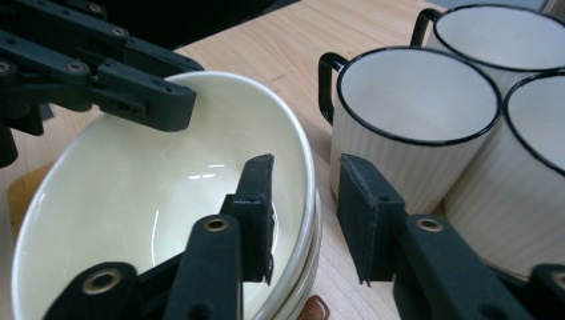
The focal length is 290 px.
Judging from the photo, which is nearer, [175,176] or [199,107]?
[199,107]

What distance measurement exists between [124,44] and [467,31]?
0.792 ft

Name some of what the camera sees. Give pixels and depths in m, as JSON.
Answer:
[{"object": "top bowl", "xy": [133, 180], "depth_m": 0.153}]

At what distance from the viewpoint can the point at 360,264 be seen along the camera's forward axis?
81 mm

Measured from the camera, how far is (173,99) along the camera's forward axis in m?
0.107

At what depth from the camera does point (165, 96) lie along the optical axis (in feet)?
0.345

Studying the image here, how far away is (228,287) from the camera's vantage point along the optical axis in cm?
4.7

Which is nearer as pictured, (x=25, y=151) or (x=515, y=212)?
(x=515, y=212)

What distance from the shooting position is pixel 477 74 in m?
0.167

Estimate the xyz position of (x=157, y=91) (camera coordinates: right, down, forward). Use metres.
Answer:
(-0.044, -0.025, 0.104)

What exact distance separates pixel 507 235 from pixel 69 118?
16.06 inches

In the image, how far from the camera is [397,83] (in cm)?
19.9

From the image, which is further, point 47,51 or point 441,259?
point 47,51

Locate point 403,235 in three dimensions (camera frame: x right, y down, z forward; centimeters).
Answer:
(3.0, 1.8, 7.0)

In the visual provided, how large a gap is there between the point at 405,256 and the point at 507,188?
0.387ft

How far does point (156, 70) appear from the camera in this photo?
0.152m

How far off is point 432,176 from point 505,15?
15.7 cm

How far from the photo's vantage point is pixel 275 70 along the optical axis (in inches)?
13.77
